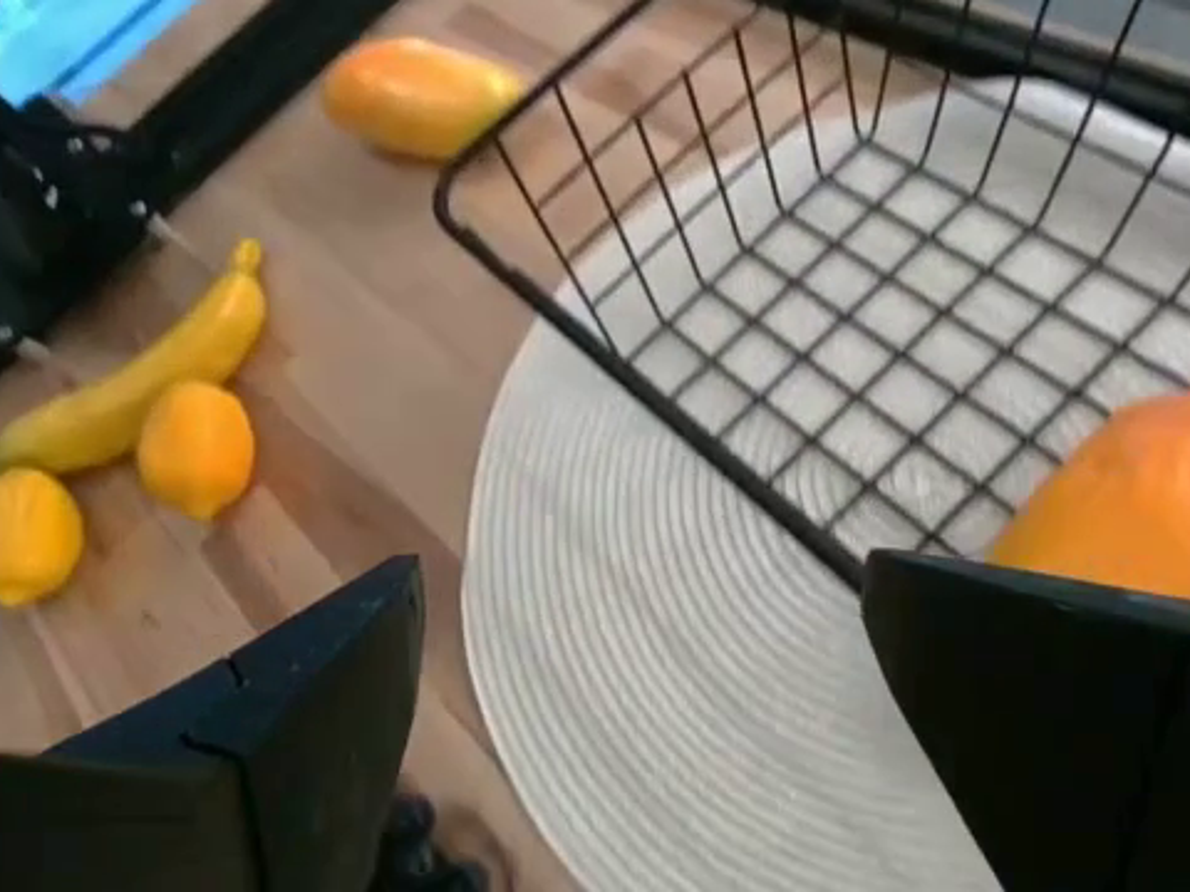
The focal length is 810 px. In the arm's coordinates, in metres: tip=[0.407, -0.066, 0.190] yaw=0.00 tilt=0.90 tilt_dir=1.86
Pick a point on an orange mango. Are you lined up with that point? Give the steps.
Orange mango: pixel (1178, 496)
Where the gripper would land, going straight down: (793, 755)
Error right in the picture ≈ 0.117 m
Error up in the picture ≈ 0.058 m
Picture right, in the arm's axes = (cos(yaw), sin(yaw)) = (cos(0.00), sin(0.00)) = (1.000, 0.000)
Picture up, in the arm's axes = (-sin(yaw), cos(yaw)) = (0.000, 1.000)
Move = error right × picture right + error up × picture up = 0.117 × (1.000, 0.000) + 0.058 × (0.000, 1.000) = (0.117, 0.058) m
Goal = tip + move = (0.407, -0.066) + (0.117, 0.058) = (0.524, -0.008) m
Length of the move = √(0.117² + 0.058²) = 0.131 m
Lined up (within 0.02 m)? 0.131 ≥ 0.02, so no
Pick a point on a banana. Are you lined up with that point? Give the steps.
Banana: pixel (137, 385)
Where the gripper would land, going straight down: (793, 755)
Error right in the picture ≈ -0.298 m
Error up in the picture ≈ 0.182 m
Picture right, in the arm's axes = (cos(yaw), sin(yaw)) = (cos(0.00), sin(0.00)) = (1.000, 0.000)
Picture up, in the arm's axes = (-sin(yaw), cos(yaw)) = (0.000, 1.000)
Move = error right × picture right + error up × picture up = -0.298 × (1.000, 0.000) + 0.182 × (0.000, 1.000) = (-0.298, 0.182) m
Goal = tip + move = (0.407, -0.066) + (-0.298, 0.182) = (0.109, 0.116) m
Length of the move = √((-0.298)² + 0.182²) = 0.349 m
Lined up (within 0.02 m)? 0.349 ≥ 0.02, so no
